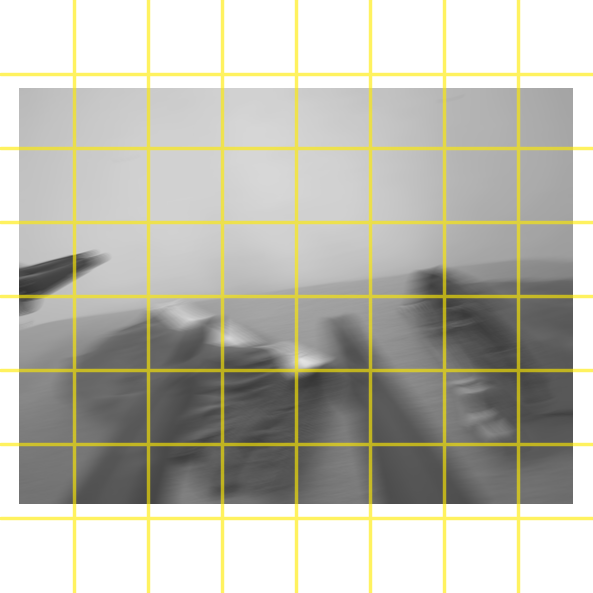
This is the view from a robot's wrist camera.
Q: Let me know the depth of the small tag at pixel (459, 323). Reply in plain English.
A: Depth: 9.3 in.
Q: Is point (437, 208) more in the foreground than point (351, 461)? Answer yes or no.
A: No
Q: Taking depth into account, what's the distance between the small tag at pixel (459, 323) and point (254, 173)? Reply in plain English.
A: Roughly 17.2 in in a straight line.
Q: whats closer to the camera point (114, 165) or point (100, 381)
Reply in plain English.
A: Going with point (100, 381).
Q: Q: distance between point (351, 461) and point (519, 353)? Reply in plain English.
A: They're about 5.1 in apart.
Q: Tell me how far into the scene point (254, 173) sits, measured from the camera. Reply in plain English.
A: The camera is 20.9 in from point (254, 173).
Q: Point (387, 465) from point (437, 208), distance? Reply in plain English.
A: Just about 21.5 in.
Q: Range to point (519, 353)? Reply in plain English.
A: Close to 7.1 in.
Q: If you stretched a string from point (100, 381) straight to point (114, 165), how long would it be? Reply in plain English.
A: That's roughly 18.8 in.
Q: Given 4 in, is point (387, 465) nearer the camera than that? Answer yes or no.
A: Yes
